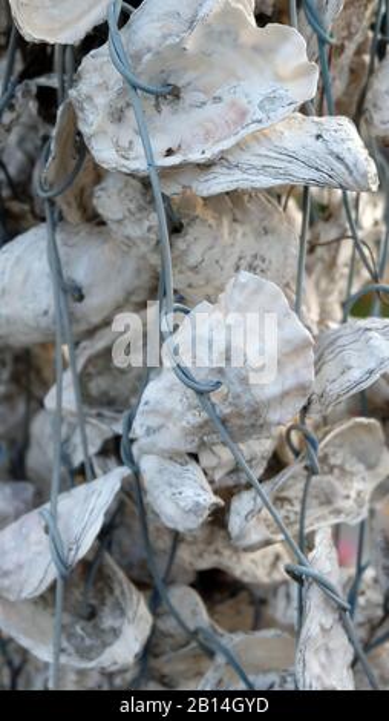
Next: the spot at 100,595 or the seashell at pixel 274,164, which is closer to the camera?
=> seashell at pixel 274,164
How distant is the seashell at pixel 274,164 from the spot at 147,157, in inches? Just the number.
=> 2.0
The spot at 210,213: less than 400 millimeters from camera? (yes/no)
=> No
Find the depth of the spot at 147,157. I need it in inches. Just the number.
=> 24.8
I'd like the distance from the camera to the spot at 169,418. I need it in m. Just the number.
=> 0.668
